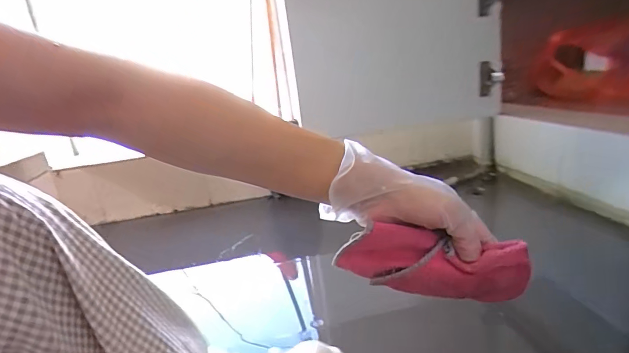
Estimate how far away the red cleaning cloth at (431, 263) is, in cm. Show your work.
Edges: (337, 251), (530, 279)
Real span: about 16.3 cm
Apparent span = sqrt((530 - 337)^2 + (279 - 251)^2) = 195 px
Focal length: about 390 px
Depth = focal length * real span / apparent span = 390 * 16.3 / 195 = 32.6 cm
